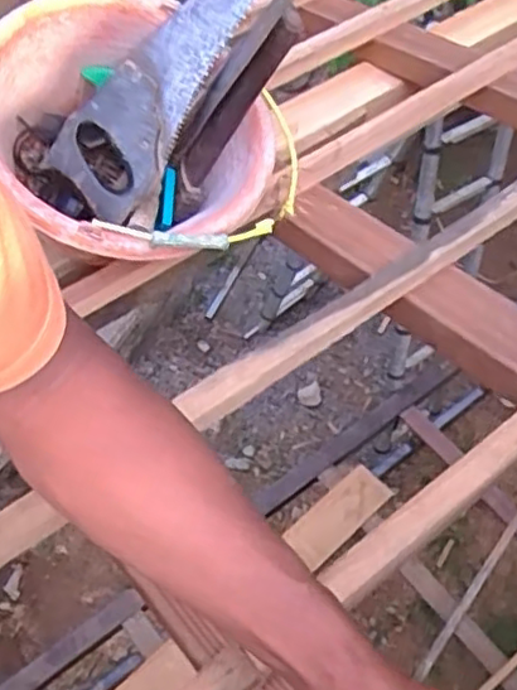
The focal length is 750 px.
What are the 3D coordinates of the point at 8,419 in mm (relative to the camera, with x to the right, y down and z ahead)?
(-136, 41, 404)

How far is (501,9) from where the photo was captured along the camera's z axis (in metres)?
1.336

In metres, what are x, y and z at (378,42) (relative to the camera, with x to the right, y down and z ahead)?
(0.173, -0.436, 1.101)

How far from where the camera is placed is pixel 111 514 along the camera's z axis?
0.403 meters

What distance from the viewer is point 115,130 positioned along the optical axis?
2.464 ft

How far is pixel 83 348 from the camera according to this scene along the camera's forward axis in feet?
1.322

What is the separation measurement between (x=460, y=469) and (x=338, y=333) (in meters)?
0.184

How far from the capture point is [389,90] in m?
1.122

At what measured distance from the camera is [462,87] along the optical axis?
990 mm

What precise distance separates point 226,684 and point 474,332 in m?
0.395

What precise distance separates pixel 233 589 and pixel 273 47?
0.490 m

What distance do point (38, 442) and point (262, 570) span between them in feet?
0.457

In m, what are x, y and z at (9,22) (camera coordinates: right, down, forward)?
(-0.232, -0.300, 0.700)

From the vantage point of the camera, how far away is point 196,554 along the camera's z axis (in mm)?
400

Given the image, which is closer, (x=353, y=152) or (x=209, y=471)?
(x=209, y=471)

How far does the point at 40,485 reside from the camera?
16.23 inches

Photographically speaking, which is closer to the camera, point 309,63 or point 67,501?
point 67,501

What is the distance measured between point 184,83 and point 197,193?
120 millimetres

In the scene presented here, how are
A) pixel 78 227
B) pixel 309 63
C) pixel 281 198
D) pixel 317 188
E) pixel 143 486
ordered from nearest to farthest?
pixel 143 486, pixel 78 227, pixel 281 198, pixel 317 188, pixel 309 63

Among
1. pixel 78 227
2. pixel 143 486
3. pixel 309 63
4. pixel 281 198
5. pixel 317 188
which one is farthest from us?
pixel 309 63

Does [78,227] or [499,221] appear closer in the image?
[78,227]

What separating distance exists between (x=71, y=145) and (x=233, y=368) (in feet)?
0.922

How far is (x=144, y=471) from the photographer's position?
40.1 centimetres
